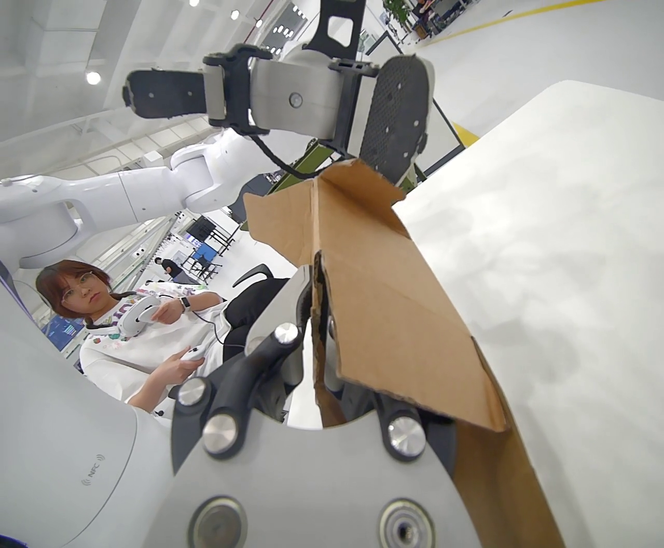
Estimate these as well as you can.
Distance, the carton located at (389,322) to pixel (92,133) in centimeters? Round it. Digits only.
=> 666
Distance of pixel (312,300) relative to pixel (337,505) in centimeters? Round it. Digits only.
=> 7
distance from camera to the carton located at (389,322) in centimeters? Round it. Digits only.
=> 8
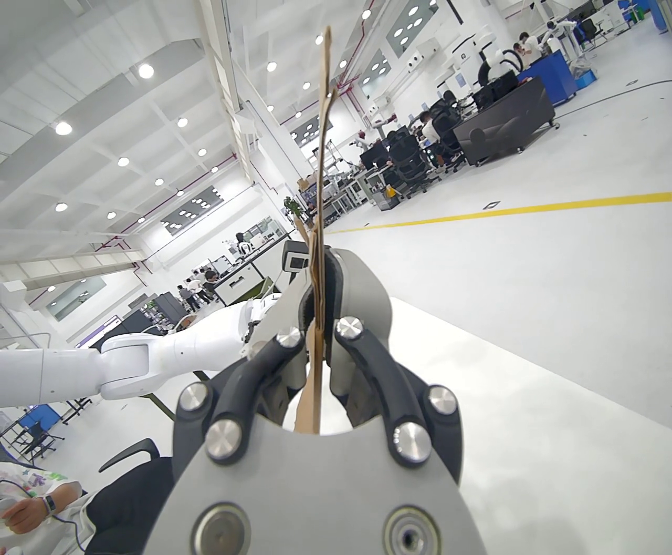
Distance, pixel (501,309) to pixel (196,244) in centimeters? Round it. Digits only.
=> 625
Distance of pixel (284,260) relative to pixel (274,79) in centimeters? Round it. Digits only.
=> 587
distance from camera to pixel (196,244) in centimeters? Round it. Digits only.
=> 583
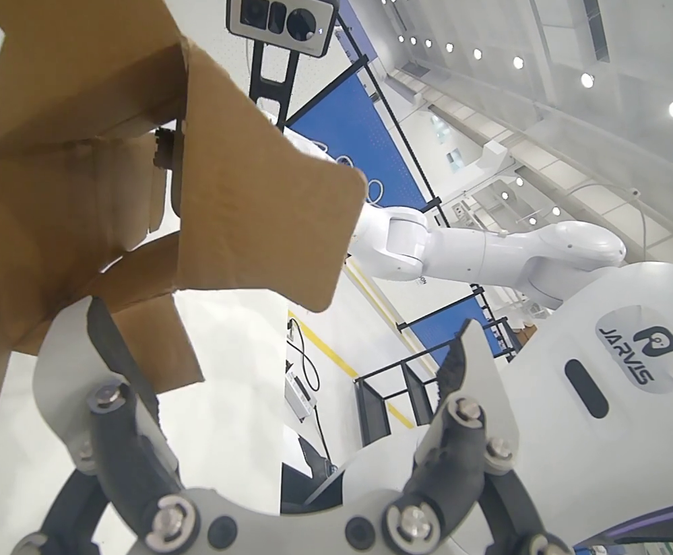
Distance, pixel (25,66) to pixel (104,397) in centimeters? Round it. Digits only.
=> 8
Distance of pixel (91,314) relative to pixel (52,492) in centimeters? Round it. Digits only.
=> 24
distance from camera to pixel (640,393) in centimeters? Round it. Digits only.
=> 31
